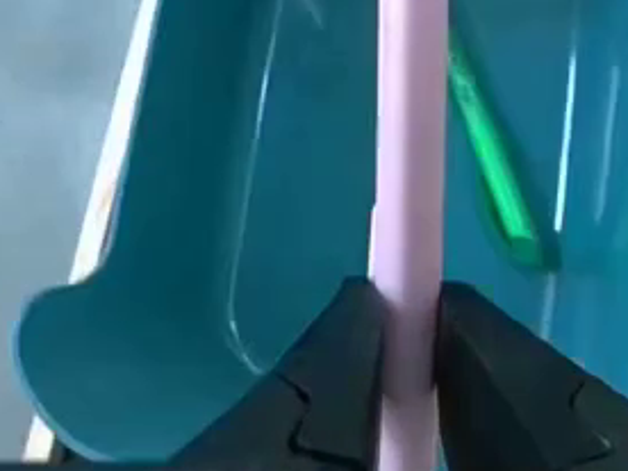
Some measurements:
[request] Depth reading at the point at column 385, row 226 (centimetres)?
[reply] 10.4 cm
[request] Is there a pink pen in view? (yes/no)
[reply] yes
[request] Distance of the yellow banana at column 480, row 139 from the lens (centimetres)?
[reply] no yellow banana in view
